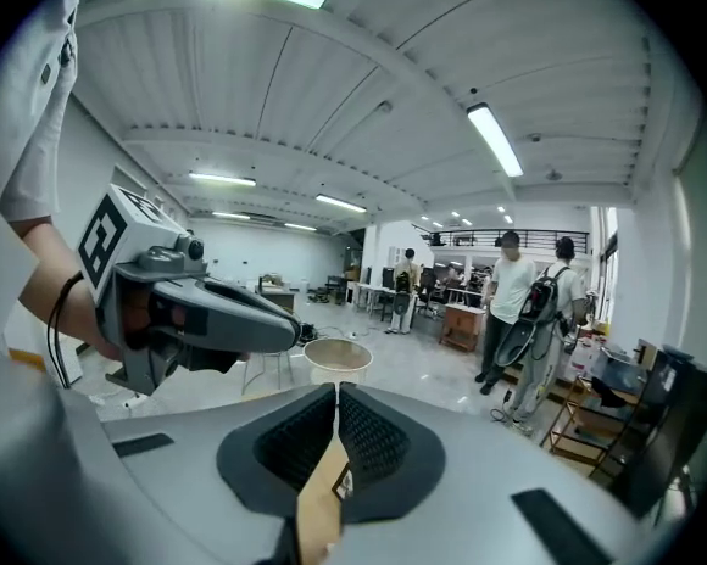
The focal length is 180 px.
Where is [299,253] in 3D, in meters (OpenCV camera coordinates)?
(-1.693, -0.909, 5.566)

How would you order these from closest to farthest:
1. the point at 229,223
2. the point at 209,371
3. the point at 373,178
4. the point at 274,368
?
the point at 209,371, the point at 274,368, the point at 373,178, the point at 229,223

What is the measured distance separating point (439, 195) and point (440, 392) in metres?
3.516

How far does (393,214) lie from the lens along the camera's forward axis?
4602 mm

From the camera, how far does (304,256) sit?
5631mm

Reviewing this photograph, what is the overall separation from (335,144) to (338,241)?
148.89 inches

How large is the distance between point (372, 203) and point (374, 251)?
1.391m

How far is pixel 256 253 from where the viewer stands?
5114 millimetres

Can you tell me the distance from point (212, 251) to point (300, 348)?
4584 mm

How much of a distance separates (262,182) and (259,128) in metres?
1.777

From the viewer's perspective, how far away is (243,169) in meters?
2.831

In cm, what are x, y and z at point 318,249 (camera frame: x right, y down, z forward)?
(-110.6, -108.2, 576.6)

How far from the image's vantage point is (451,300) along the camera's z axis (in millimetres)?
3796

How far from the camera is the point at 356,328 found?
3667 millimetres

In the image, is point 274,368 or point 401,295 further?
point 401,295

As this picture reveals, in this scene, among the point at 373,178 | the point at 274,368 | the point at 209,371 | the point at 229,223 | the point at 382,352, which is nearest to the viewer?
the point at 209,371

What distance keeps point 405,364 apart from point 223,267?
217.03 inches

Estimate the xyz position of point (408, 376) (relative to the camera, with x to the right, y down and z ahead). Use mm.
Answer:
(687, 1139, 2038)

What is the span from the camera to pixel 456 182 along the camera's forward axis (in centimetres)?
276.5

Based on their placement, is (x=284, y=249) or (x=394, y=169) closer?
(x=394, y=169)

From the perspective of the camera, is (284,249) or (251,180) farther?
(284,249)

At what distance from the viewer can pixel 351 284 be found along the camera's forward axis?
5456mm

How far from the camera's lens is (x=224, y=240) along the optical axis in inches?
186.87
